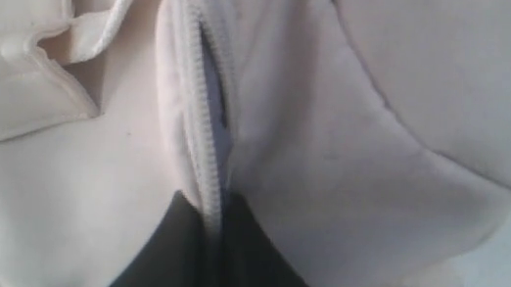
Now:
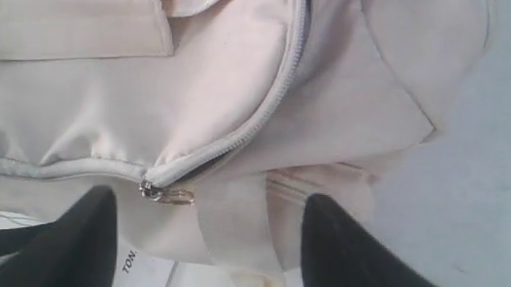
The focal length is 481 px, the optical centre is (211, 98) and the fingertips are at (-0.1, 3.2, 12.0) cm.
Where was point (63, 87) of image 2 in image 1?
out of view
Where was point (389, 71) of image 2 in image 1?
[401, 129]
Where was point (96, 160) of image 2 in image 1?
out of view
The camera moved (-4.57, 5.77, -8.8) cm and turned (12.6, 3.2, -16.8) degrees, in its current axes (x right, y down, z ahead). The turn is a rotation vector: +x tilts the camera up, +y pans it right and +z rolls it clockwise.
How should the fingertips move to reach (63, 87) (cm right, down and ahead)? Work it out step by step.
In image 1: out of view, so can't triangulate
Depth by eye ≈ 27.8 cm
Right of the camera = (x - centre x) × depth / focal length = (63 - 211) × 27.8 / 481 = -8.6 cm
Down from the camera = (y - centre y) × depth / focal length = (87 - 98) × 27.8 / 481 = -0.6 cm
From the fingertips = (right, down, depth) - fingertips = (-8.6, -0.6, 27.8) - (-0.1, 3.2, 12.0) = (-8.5, -3.8, 15.8) cm
Between the fingers? no
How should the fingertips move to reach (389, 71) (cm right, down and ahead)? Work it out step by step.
In image 1: (401, 129)
Lens distortion: small
Corrected for the turn = (401, 129) rotated by (-12.6, -3.2, 16.8) degrees = (347, 288)
Shift in y = 288 - 71 = 217 px
Pixels from centre = 288 - 98 = 190 px
Depth = (focal length × move down - pixels from centre × move ahead) / shift = (481 × 5.77 - 190 × (-8.8)) / 217 = (2775.37 - (-1672)) / 217 = 4447.37 / 217 = 20.5 cm
Right of the camera = (x - centre x) × depth / focal length = (389 - 211) × 20.5 / 481 = 7.6 cm
Down from the camera = (y - centre y) × depth / focal length = (71 - 98) × 20.5 / 481 = -1.2 cm
From the fingertips = (right, down, depth) - fingertips = (7.6, -1.2, 20.5) - (-0.1, 3.2, 12.0) = (7.7, -4.4, 8.5) cm
Between the fingers? no
